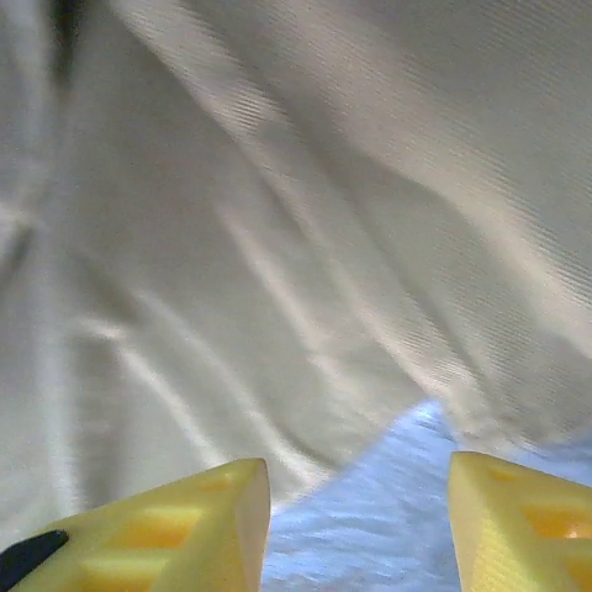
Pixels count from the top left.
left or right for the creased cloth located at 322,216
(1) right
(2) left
2
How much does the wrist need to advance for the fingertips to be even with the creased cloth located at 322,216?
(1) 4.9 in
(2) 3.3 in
2
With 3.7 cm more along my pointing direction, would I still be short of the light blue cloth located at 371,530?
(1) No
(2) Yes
2
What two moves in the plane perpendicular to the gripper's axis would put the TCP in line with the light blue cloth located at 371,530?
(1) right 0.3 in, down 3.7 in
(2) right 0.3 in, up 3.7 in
1
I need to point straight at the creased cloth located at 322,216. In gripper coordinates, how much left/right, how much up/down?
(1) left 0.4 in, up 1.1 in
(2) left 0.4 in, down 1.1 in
1
